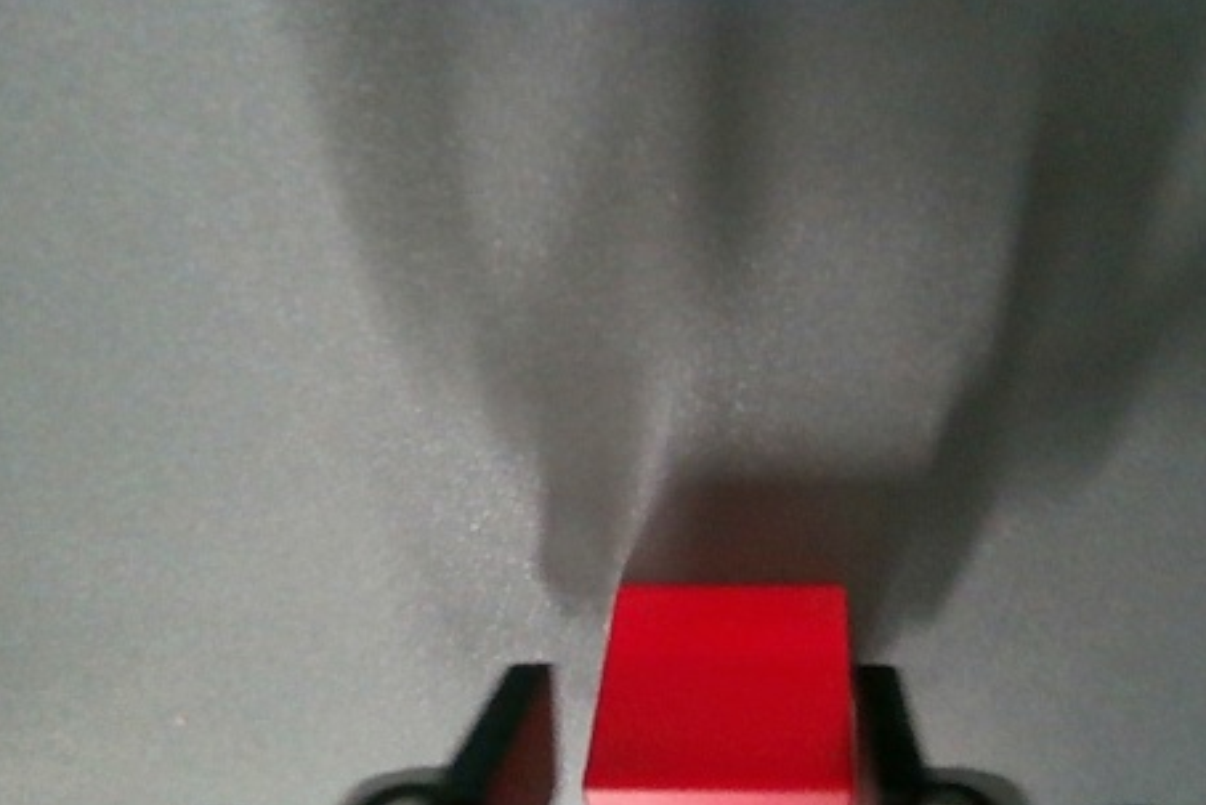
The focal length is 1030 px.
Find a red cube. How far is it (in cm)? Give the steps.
Pixel: (721, 755)
Edge pixels: (591, 753), (854, 753)
Size in pixels = 854 - 591 = 263 px
Actual size ≈ 3.3 cm
Distance = focal length * actual size / size in pixels = 1030 * 3.3 / 263 = 12.9 cm
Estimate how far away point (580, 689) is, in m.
0.172
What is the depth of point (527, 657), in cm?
16.8
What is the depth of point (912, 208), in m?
0.119
